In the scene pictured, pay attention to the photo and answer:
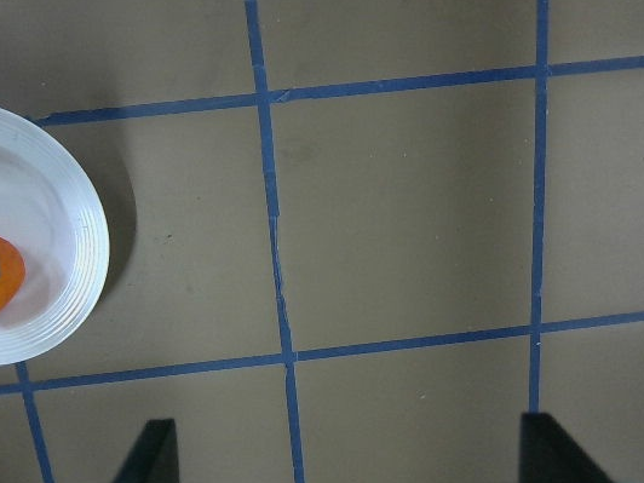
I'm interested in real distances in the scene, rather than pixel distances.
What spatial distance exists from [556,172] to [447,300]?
15.0 cm

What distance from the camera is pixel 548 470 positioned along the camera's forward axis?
0.132 meters

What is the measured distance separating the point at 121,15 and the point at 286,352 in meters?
0.325

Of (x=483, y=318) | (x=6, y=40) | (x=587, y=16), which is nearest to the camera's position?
(x=6, y=40)

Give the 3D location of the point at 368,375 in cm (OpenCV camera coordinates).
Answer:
(4.4, 12.9, 54.5)

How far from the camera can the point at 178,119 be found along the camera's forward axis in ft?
1.519

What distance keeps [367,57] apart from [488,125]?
120 mm

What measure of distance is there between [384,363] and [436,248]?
0.122 metres

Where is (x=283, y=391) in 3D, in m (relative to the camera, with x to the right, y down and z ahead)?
(-0.037, 0.143, 0.542)

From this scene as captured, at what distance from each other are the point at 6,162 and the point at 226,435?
1.040 feet

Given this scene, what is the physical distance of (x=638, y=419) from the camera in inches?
23.06

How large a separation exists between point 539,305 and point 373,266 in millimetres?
164

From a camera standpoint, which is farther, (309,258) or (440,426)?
(440,426)

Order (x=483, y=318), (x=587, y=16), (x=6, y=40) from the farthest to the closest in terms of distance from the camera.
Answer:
(x=483, y=318) > (x=587, y=16) > (x=6, y=40)

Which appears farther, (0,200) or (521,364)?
(521,364)

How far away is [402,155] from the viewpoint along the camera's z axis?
0.489 meters

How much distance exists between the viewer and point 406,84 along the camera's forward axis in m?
0.472

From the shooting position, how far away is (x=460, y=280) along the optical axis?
0.526 meters

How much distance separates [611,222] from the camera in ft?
1.715

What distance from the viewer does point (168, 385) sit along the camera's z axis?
52.9 cm

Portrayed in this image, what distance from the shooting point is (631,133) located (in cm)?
50.1

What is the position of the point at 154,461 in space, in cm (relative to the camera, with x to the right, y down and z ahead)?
(-3.7, 4.9, 12.5)
